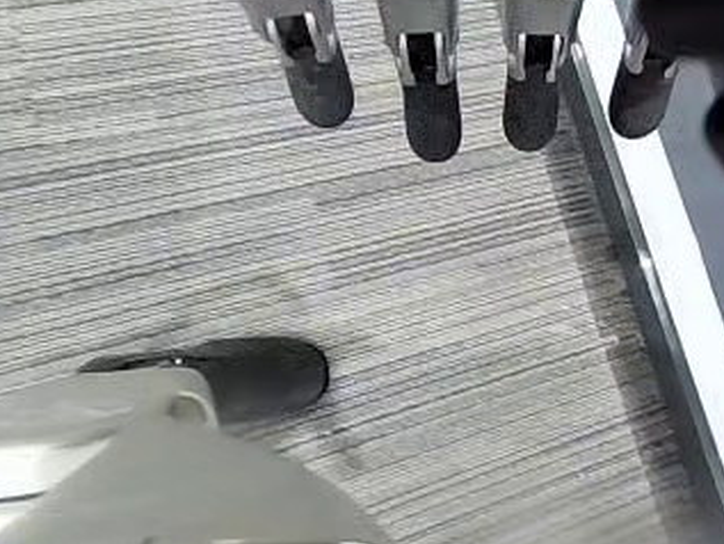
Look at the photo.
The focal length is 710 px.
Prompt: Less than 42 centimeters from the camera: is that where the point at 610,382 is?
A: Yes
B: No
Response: B

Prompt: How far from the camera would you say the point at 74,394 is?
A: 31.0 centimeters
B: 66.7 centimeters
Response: A

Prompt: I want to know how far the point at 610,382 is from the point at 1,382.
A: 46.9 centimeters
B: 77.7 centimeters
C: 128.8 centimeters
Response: A

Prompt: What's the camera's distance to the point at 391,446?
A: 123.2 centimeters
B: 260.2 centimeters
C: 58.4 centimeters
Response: C

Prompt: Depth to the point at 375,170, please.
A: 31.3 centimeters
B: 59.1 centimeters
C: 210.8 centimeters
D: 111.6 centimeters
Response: B

